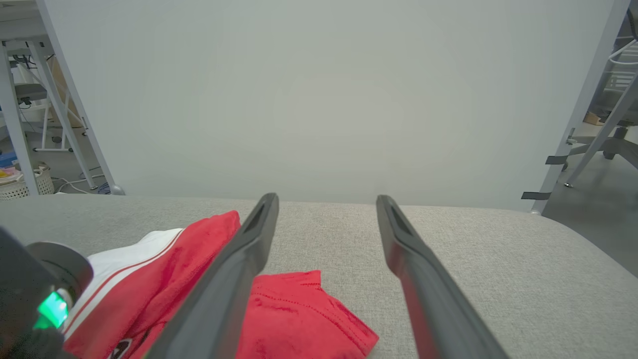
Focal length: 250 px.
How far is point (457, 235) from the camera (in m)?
0.329
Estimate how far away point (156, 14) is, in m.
0.505
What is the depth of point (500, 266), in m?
0.277
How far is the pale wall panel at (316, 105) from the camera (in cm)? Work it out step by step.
Physical span ≈ 116.1 cm
Opposite edges: (84, 105), (574, 105)
Span in the image = 574 - 84 = 490 px
Distance = focal length * physical span / span in the image = 250 * 116.1 / 490 = 59.2 cm
